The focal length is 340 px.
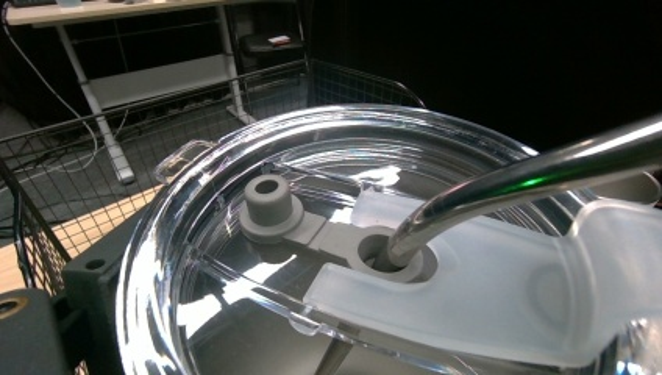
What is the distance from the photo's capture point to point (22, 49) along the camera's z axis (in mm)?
1557

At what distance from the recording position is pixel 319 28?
1.65 meters

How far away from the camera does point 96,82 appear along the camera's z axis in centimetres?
166.9

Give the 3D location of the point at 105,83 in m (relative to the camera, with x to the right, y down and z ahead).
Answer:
(-1.139, -0.526, 1.696)

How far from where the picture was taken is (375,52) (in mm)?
1391

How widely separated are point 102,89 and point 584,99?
6.519ft

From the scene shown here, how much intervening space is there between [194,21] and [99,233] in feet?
5.67

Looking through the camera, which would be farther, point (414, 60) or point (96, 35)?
point (96, 35)

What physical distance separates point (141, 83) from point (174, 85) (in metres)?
0.17

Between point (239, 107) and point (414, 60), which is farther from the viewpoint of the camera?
point (239, 107)

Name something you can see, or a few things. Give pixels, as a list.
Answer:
- metal straw [530,177]
- clear lid [328,235]

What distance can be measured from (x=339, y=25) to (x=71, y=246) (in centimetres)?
142.5

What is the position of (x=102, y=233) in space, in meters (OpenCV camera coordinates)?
(-0.280, 0.056, 0.411)

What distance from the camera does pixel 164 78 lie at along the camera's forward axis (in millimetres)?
1861

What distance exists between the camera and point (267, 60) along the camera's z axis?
2321mm

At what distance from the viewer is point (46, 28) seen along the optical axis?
5.048 feet

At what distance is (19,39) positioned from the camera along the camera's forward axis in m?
1.53

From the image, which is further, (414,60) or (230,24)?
(230,24)
